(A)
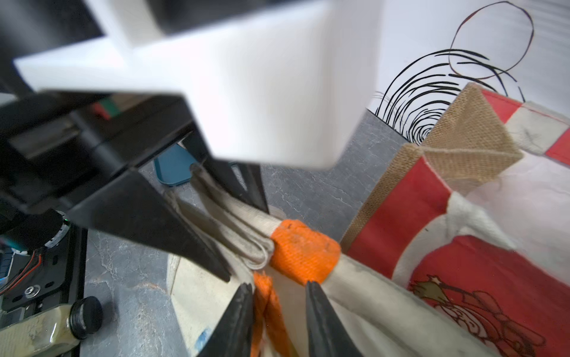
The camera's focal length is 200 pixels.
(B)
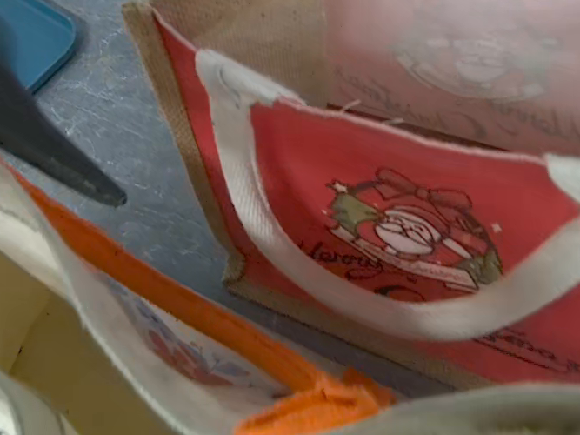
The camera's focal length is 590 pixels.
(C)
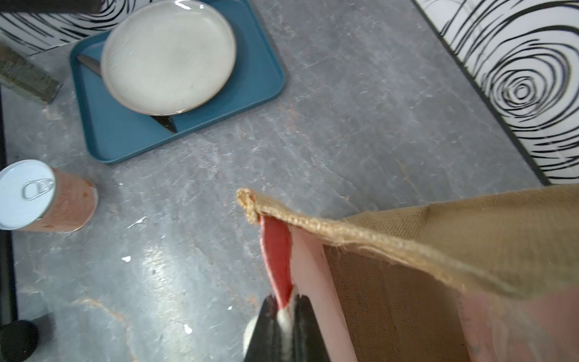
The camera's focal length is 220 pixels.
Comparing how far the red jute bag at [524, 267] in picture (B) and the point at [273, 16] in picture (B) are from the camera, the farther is the point at [273, 16] in picture (B).
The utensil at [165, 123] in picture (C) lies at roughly 33.3 cm from the camera.
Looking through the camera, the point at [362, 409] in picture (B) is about 15.5 cm away.
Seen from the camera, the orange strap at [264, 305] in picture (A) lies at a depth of 8.8 cm.
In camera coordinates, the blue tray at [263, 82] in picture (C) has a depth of 35.6 cm.
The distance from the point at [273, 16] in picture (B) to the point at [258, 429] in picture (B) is 17.8 cm.
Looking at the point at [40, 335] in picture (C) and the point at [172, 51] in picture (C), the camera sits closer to the point at [40, 335] in picture (C).
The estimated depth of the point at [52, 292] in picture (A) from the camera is 28.0 cm.
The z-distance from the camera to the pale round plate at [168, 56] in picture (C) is 35.6 cm.
